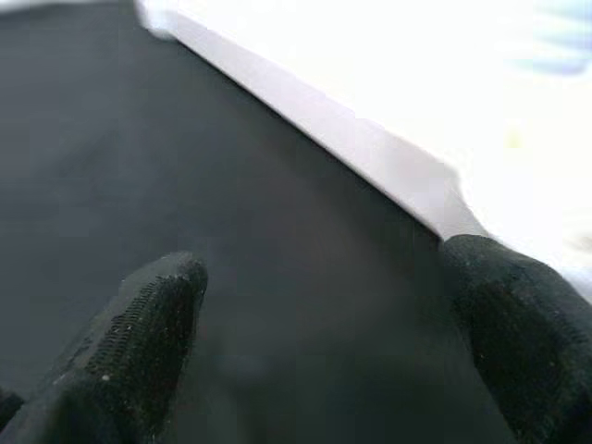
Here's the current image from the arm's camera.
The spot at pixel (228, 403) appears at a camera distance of 119 mm.
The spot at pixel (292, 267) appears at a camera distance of 164 mm.
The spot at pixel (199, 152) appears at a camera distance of 231 mm.
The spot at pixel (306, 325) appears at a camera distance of 141 mm.
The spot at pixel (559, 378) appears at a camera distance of 60 mm.
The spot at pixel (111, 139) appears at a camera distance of 245 mm.
